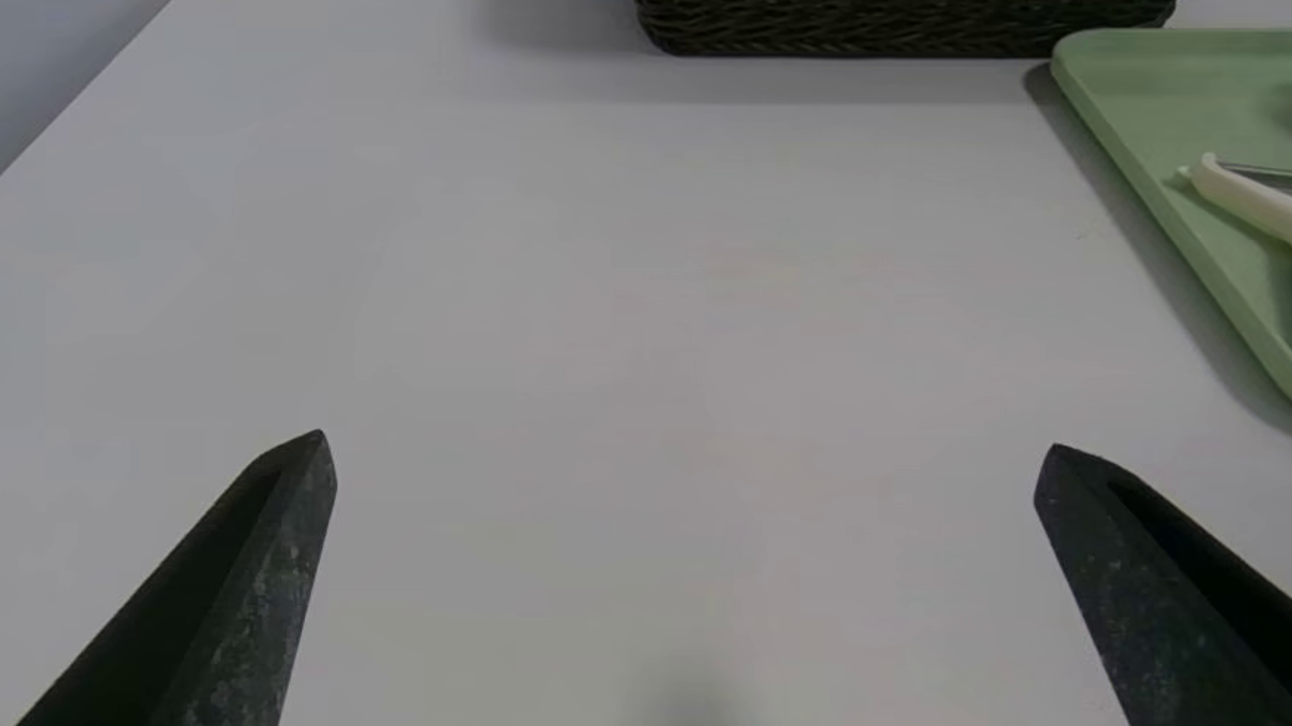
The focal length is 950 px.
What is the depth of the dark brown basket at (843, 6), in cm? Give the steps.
Real size ≈ 23.1 cm
Edge pixels: (638, 6), (1171, 6)
Size in pixels = 1171 - 638 = 533 px
Depth = focal length · real size / size in pixels = 950 · 23.1 / 533 = 41.2 cm
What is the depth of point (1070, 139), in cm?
37.1
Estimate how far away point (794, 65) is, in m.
0.42
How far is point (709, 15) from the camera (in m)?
0.41
